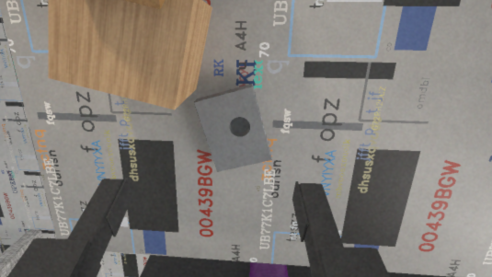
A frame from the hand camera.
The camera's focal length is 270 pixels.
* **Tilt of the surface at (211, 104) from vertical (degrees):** 90
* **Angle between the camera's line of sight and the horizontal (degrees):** 69
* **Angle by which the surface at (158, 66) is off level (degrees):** 0
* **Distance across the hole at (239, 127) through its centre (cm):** 2
